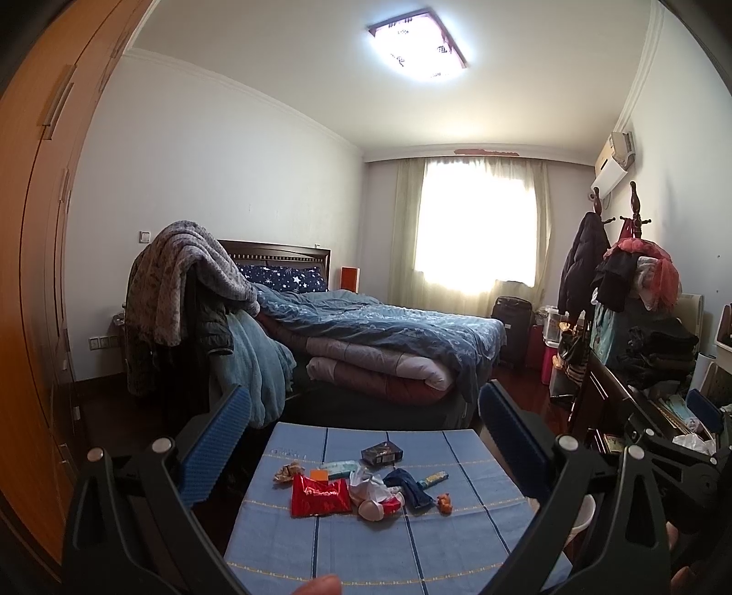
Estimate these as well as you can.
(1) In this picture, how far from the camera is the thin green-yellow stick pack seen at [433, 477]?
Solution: 52.4cm.
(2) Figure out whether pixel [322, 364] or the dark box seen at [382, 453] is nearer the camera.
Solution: The dark box seen at [382, 453].
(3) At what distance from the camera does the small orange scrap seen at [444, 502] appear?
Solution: 43.2cm.
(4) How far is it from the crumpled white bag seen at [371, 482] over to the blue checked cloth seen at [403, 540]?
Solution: 13.4cm.
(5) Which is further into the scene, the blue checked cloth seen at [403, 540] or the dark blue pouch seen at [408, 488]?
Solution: The dark blue pouch.
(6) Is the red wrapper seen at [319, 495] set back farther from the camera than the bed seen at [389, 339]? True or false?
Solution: False.
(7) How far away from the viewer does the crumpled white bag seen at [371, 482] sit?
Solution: 45.2cm.
